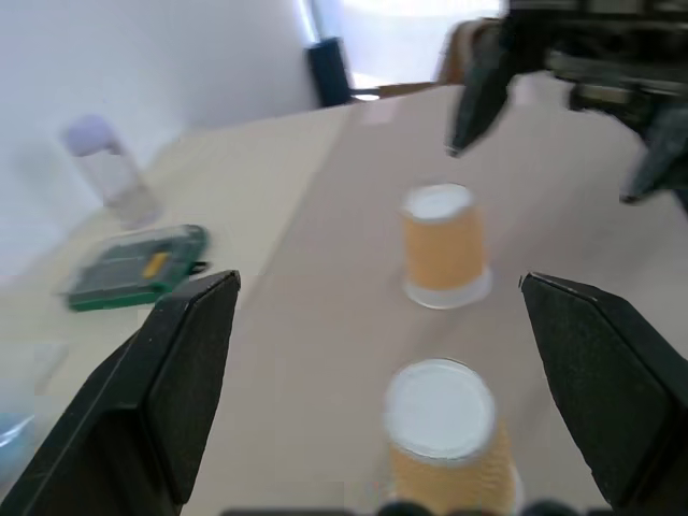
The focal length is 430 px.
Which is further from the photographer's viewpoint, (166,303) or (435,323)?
(435,323)

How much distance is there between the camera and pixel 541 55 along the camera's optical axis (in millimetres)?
205

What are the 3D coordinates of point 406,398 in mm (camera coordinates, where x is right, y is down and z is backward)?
(30, 67, -206)

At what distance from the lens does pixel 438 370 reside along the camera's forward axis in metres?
0.21

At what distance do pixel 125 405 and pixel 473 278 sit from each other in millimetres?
323

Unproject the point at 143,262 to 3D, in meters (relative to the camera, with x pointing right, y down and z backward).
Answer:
(-0.246, 0.003, -0.515)

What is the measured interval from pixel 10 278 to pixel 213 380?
0.65 m

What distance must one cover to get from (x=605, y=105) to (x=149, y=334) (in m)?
0.21

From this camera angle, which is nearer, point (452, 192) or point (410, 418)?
point (410, 418)

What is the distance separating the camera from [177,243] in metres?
0.53

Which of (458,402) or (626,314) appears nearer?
(626,314)

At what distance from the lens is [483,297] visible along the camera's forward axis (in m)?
0.35

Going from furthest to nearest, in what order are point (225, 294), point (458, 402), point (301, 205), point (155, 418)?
point (301, 205), point (458, 402), point (225, 294), point (155, 418)

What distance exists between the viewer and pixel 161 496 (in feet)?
0.22

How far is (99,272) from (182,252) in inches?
4.67

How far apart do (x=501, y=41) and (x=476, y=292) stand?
0.677 feet

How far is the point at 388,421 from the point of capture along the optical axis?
0.654ft

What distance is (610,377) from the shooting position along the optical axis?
0.231ft

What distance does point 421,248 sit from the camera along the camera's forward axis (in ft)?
1.10

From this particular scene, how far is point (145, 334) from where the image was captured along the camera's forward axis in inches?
2.72

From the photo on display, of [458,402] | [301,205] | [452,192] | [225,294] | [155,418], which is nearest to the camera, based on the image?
[155,418]

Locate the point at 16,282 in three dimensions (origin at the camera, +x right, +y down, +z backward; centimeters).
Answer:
(-45.4, 3.0, -57.7)

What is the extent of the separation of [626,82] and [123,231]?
0.74 meters
